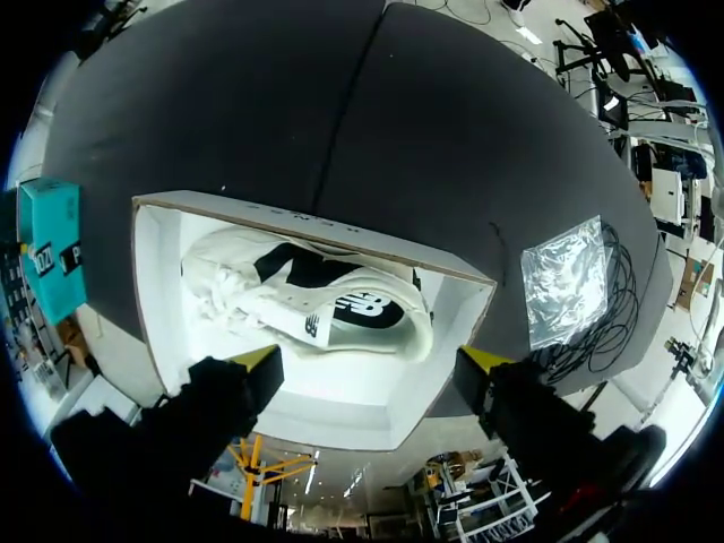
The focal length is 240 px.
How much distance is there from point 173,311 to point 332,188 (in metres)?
0.291

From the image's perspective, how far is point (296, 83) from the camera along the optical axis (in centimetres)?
21.7

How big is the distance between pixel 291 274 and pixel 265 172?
134mm

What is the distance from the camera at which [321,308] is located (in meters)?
0.195

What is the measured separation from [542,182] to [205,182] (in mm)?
478

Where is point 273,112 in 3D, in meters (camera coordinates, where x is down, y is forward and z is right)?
(-0.185, 0.227, -0.111)

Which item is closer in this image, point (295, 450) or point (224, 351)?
point (224, 351)

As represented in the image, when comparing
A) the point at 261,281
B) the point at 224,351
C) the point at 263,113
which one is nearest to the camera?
the point at 261,281

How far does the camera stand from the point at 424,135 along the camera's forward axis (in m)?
0.249

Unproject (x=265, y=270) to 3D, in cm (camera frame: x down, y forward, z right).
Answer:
(0.4, 21.5, -9.6)

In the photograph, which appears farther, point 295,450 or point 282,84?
point 295,450

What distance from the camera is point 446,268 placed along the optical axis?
0.643ft

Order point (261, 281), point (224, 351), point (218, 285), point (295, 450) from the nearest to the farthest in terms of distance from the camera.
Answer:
1. point (218, 285)
2. point (261, 281)
3. point (224, 351)
4. point (295, 450)

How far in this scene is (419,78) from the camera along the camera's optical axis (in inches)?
8.84

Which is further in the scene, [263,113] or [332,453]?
[332,453]

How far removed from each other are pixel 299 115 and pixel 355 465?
2.619 metres

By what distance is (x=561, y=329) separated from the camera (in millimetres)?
313

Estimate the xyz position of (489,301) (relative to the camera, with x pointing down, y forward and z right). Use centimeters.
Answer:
(3.4, 20.6, 11.9)

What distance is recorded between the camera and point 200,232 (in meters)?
0.256

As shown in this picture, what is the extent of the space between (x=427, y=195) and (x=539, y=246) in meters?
0.208

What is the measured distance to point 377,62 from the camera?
0.215 meters

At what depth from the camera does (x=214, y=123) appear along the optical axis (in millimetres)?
220

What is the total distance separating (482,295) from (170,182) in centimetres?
41.6
